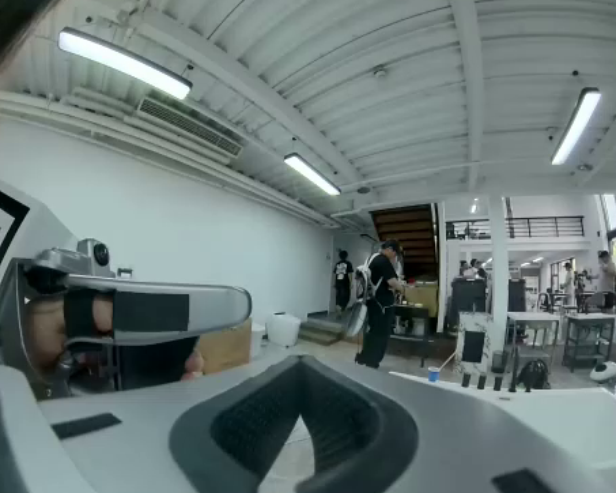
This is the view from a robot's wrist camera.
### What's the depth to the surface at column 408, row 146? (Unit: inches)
The depth is 88.9in.

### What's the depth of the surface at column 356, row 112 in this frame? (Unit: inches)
72.9in.

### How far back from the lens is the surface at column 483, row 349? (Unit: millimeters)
Somewhere near 1950mm.

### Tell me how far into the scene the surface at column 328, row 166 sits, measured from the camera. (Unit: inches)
Looks like 114.4in.

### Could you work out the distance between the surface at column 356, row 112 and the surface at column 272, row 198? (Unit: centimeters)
It comes to 181.9cm.

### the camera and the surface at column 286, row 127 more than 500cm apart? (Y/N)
N

